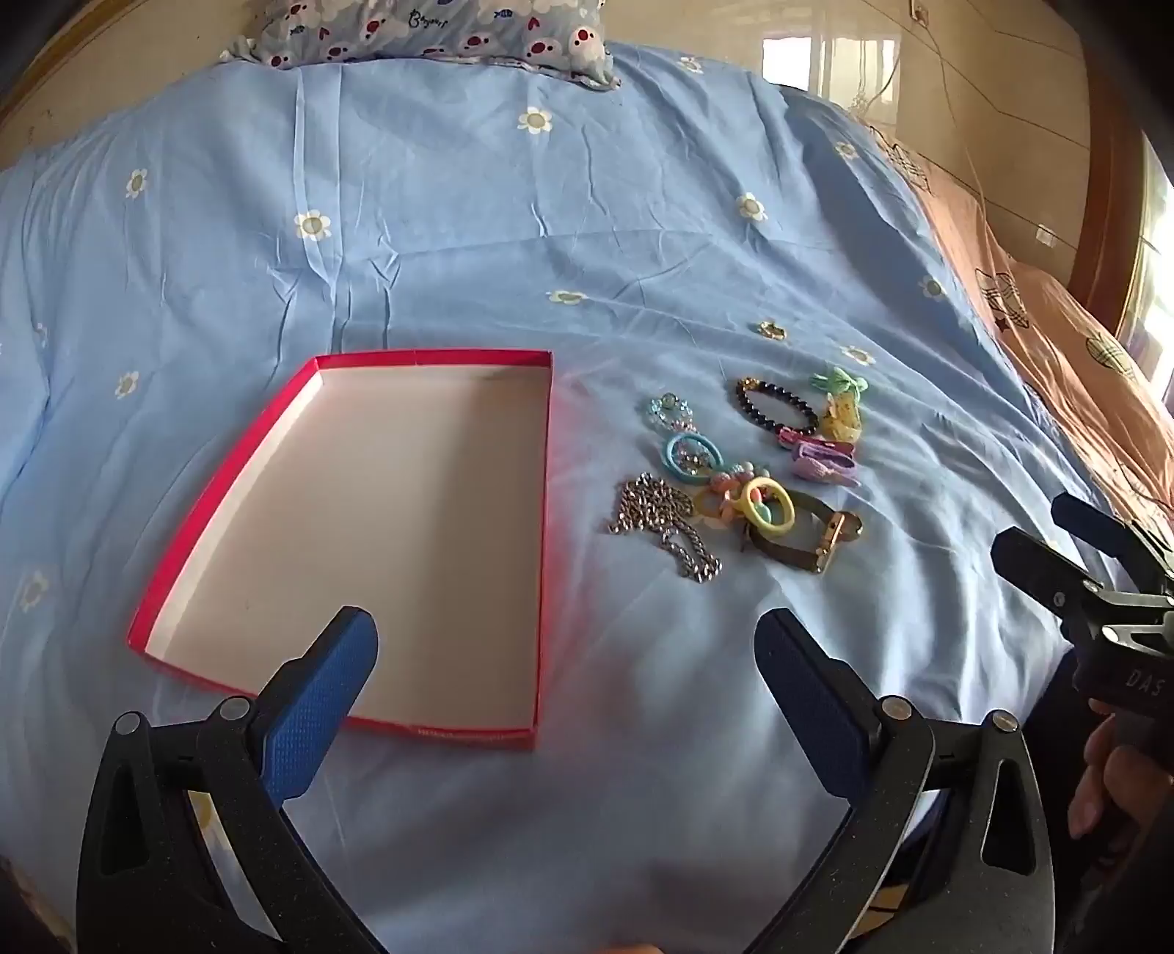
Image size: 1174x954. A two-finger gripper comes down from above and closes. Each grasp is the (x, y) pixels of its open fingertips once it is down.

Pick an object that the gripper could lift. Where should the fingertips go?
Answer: [[440, 707], [444, 773]]

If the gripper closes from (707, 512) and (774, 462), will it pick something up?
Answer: No

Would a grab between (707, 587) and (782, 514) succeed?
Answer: No

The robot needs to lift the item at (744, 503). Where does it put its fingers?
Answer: [[745, 539], [790, 489]]

